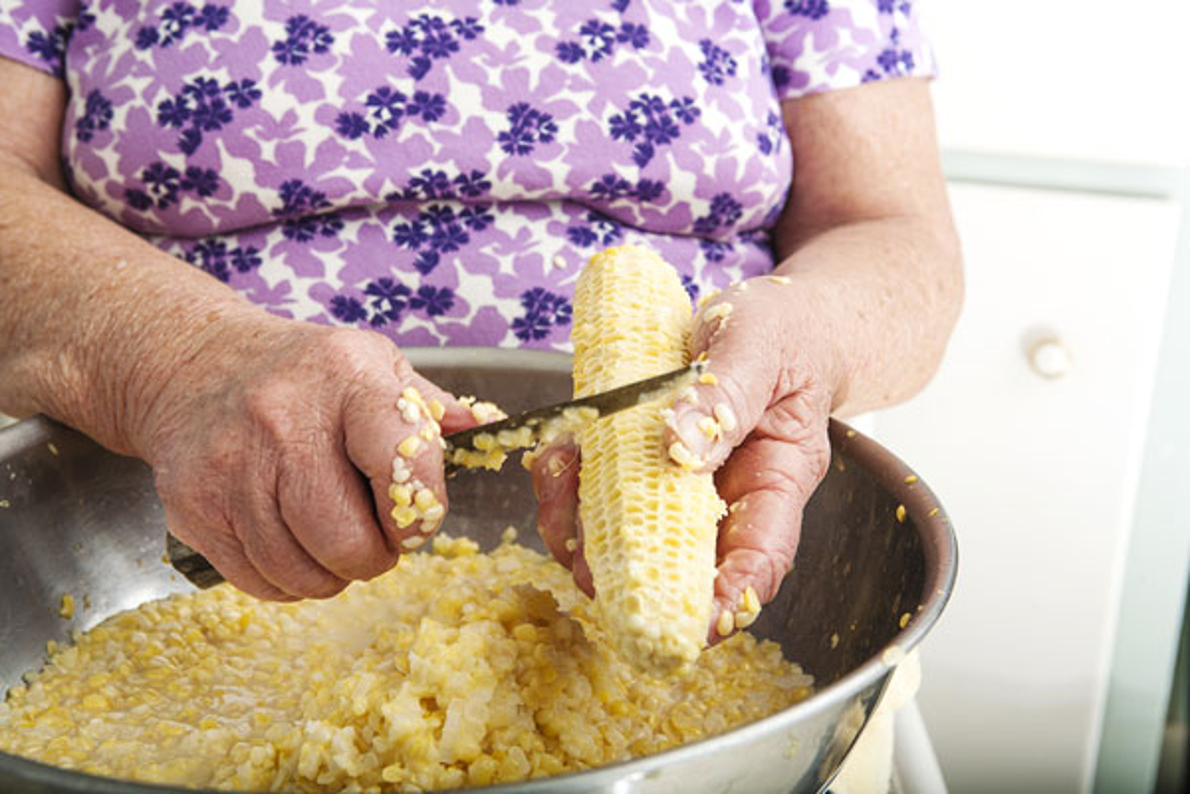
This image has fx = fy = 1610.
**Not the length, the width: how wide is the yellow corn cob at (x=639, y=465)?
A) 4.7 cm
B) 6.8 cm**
A) 4.7 cm

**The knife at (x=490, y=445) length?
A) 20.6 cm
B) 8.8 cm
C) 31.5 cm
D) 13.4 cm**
A) 20.6 cm

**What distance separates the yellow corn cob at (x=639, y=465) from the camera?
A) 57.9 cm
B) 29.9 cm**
A) 57.9 cm

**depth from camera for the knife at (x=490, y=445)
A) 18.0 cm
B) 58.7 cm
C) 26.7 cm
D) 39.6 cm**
B) 58.7 cm

